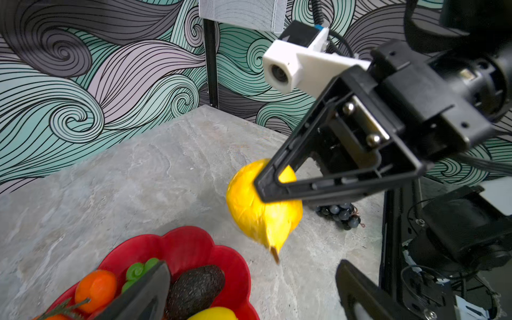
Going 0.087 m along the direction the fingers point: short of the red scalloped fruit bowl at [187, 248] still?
yes
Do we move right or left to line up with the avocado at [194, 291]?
left
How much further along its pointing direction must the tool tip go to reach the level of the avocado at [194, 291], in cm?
8 cm
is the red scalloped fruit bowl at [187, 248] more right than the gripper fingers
no
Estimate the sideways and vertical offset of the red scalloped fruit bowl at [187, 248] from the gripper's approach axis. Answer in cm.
left by 10 cm, then down by 16 cm
